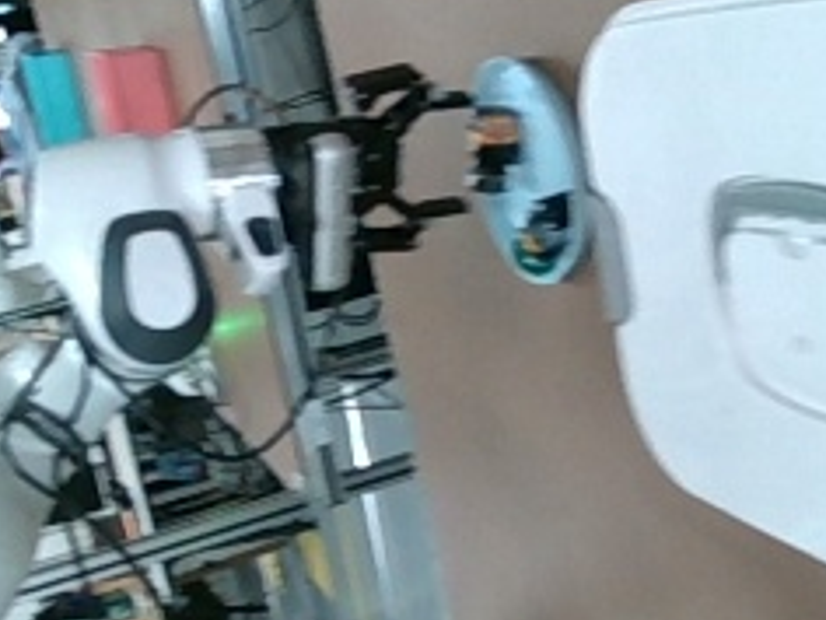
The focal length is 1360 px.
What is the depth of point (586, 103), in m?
0.651
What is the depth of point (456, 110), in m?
1.216
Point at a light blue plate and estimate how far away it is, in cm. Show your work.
Position in the image: (512, 85)
Opposite edges: (513, 62), (544, 280)
Apparent size = sqrt((544 - 513)**2 + (280 - 62)**2) = 220 px
Real size ~ 17.3 cm
Distance from the camera = focal length * real size / apparent size = 1360 * 17.3 / 220 = 106.9 cm
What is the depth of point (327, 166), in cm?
88.7
